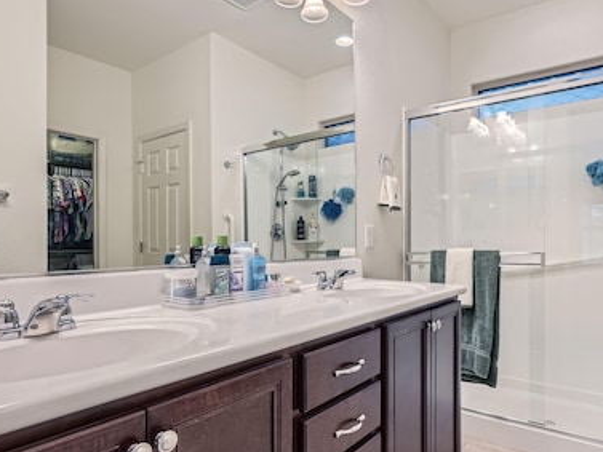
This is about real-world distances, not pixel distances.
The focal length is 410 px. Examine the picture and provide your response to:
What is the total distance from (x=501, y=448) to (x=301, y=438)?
166cm

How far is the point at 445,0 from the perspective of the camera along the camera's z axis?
2.74 m

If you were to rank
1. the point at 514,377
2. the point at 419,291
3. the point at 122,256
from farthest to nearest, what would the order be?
the point at 514,377, the point at 419,291, the point at 122,256

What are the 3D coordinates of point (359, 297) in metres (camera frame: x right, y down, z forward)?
(0.21, 0.25, 1.40)

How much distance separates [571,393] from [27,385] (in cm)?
270

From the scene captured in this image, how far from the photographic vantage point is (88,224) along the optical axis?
3.86 ft

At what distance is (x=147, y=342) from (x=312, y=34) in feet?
5.13

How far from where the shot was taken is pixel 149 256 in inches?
50.9

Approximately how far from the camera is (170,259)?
1.34 m

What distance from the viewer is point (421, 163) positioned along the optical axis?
8.46 feet

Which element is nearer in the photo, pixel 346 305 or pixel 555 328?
pixel 346 305

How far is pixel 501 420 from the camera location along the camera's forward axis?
2.02 meters

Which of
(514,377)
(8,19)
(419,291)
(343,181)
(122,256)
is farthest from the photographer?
(514,377)

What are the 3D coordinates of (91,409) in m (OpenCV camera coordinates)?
(-0.28, 0.25, 0.57)

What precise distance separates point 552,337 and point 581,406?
15.9 inches

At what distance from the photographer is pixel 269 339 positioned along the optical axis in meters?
0.80

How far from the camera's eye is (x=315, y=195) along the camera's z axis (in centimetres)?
193

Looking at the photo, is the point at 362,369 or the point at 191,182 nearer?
the point at 362,369

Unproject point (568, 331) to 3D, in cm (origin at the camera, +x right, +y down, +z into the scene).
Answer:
(165, 65, 237)

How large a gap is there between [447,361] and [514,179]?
4.82 ft

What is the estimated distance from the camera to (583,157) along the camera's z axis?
7.65 feet

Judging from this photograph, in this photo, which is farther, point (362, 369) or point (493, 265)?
point (493, 265)

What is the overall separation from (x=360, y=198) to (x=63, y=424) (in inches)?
70.2
